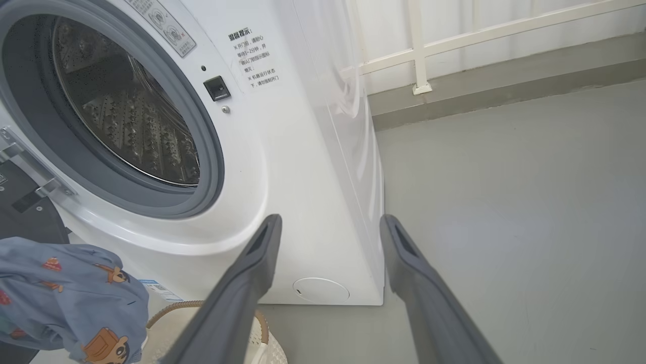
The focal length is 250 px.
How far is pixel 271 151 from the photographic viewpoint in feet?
0.86

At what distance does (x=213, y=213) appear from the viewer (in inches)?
14.95

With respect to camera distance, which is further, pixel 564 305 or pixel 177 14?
pixel 564 305

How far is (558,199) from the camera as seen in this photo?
0.50 meters

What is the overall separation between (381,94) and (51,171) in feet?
3.25

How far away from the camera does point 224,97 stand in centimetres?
24.9

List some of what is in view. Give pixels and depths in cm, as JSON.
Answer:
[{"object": "white railing", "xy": [419, 51], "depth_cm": 84.0}]

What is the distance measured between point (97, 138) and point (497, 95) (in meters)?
1.07

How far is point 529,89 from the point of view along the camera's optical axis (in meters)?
0.77

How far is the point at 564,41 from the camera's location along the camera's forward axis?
2.689 feet

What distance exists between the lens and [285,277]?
429 millimetres

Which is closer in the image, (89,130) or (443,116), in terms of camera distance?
(89,130)

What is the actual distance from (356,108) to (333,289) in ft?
1.04

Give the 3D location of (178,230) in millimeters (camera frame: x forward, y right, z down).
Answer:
(426, -250, 85)

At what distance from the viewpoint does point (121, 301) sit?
26.9 cm

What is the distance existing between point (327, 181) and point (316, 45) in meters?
0.14

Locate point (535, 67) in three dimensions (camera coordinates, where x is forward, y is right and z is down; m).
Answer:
(0.801, 0.721, -0.386)
